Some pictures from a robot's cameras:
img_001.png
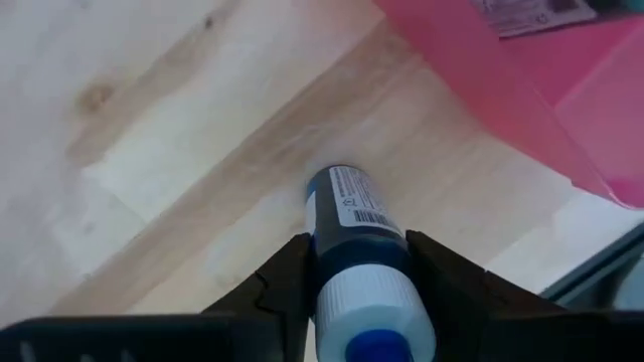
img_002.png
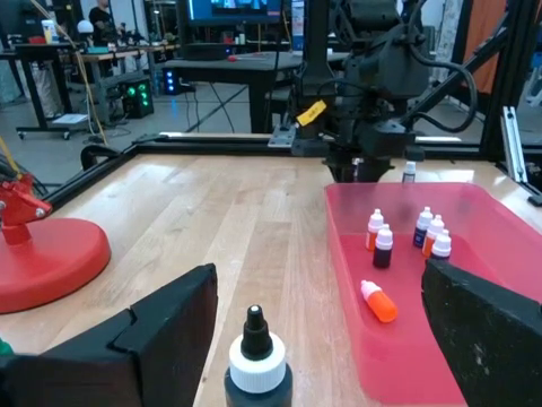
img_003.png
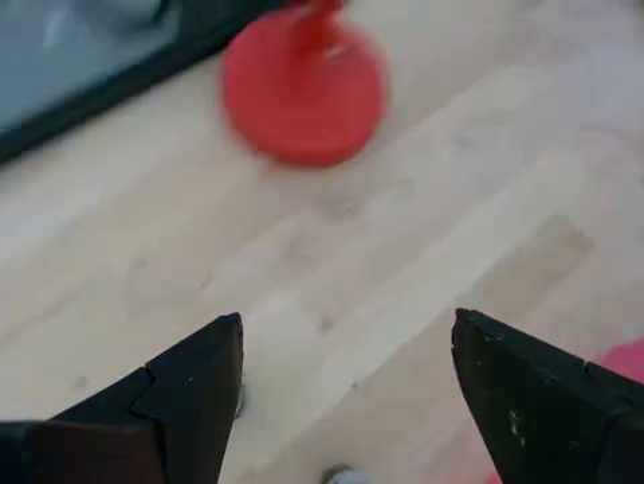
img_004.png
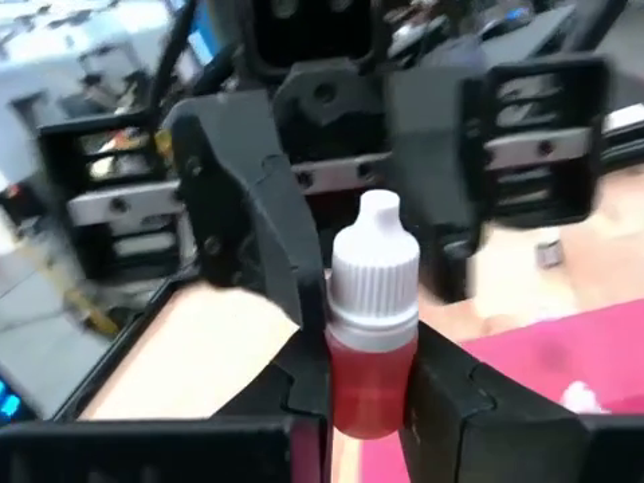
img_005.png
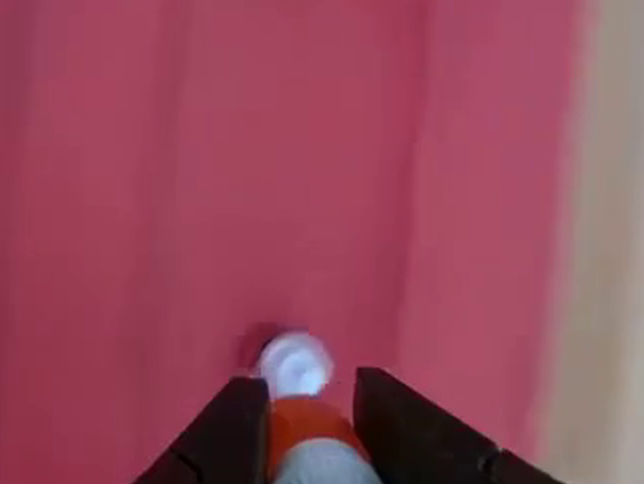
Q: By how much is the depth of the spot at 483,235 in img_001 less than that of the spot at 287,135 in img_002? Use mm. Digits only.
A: 675
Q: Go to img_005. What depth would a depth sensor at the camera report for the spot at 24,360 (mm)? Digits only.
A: 183
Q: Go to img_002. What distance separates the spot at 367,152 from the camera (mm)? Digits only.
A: 442
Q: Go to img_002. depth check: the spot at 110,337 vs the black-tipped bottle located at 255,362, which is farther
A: black-tipped bottle located at 255,362
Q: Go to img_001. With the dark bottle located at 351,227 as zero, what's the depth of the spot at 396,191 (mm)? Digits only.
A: 74
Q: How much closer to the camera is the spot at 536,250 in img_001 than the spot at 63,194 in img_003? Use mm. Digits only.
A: 152
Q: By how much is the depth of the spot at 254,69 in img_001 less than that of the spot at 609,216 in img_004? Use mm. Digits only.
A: 327
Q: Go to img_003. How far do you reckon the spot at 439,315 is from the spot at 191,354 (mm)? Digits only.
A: 314
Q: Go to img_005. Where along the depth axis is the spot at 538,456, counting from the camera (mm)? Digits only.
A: 245
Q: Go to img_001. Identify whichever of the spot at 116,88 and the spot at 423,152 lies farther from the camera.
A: spot at 423,152
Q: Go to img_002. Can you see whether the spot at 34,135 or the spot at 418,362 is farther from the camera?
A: spot at 34,135
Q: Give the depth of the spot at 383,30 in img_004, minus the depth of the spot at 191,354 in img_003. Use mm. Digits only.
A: 72
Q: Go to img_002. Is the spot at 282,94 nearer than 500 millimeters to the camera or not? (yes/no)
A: no
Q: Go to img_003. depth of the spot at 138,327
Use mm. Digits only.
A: 323
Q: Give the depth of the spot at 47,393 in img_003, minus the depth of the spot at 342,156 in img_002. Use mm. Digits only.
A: -195
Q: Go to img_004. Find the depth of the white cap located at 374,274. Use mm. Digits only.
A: 74
